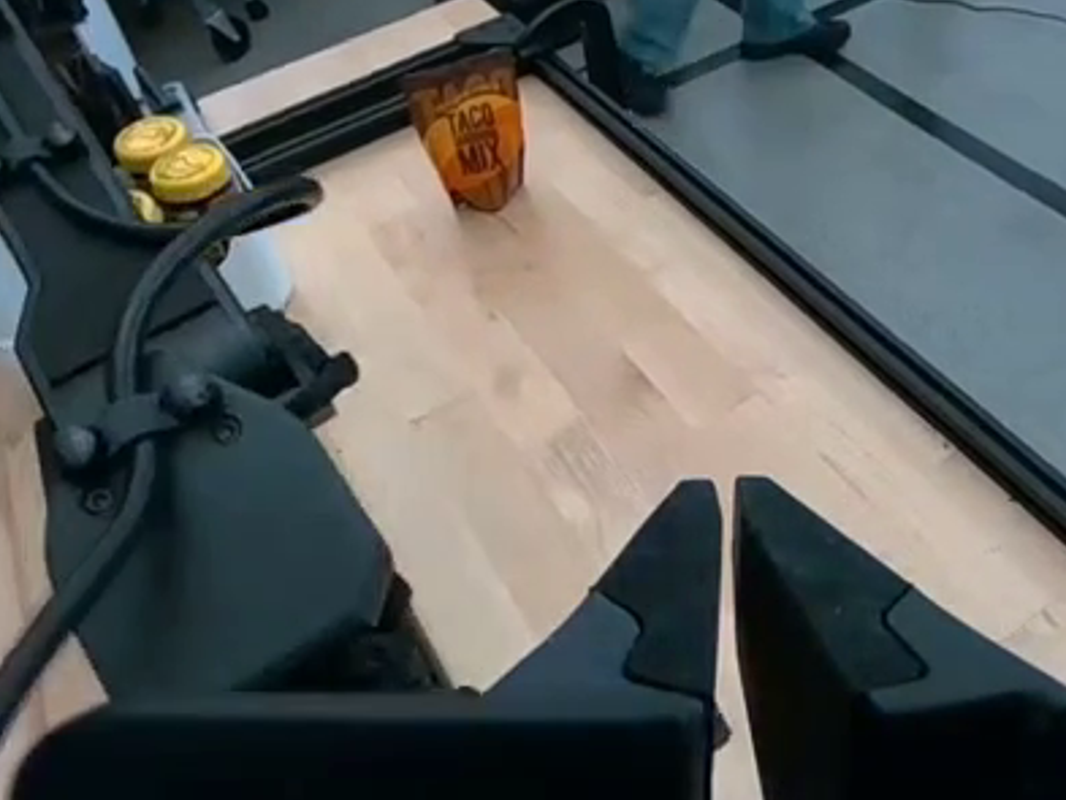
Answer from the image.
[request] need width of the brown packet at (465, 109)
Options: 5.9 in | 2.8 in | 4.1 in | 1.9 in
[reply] 2.8 in
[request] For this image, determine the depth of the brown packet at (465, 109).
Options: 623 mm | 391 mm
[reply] 623 mm
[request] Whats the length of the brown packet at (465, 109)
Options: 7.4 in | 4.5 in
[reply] 4.5 in
